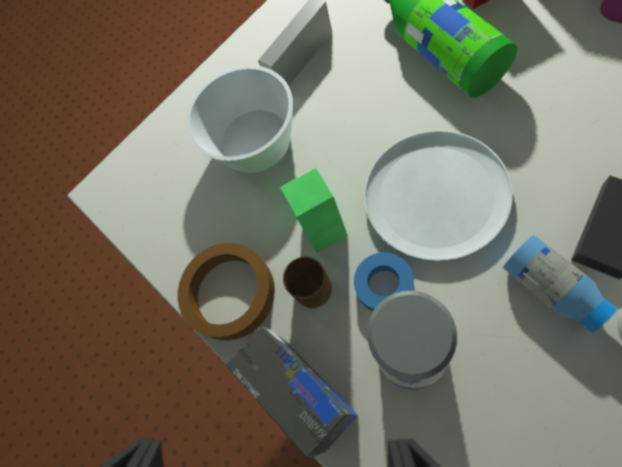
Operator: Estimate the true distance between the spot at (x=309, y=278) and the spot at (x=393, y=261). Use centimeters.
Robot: 9.1
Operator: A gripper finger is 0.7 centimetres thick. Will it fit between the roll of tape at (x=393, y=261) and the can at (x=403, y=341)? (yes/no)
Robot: Yes
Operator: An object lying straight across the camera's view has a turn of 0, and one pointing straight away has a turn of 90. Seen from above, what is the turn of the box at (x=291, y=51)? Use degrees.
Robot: 53
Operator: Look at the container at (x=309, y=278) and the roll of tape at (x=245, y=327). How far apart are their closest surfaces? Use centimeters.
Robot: 2.1
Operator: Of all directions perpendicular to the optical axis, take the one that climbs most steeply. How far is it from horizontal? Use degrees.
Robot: 24
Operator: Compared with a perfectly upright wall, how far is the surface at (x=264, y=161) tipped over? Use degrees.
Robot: 17
